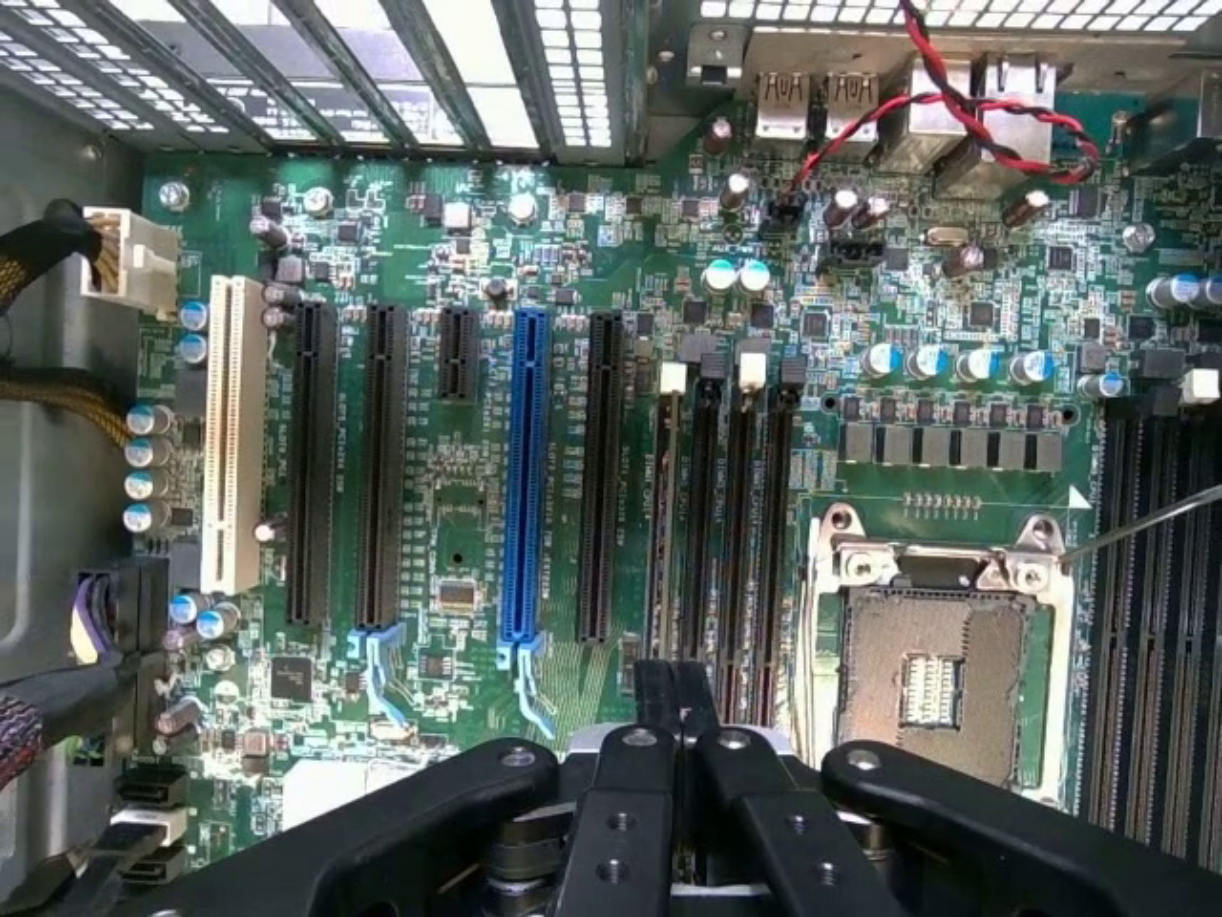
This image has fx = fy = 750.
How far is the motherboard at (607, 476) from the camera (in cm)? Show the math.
Real size ≈ 27.2 cm
Edges: (133, 507), (1105, 444)
Size in the image = √((1105 − 133)² + (507 − 444)²) = 974 px
Distance = focal length × real size / size in the image = 750 × 27.2 / 974 = 20.9 cm
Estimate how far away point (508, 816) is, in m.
0.10
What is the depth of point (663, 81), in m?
0.20
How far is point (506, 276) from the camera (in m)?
0.21
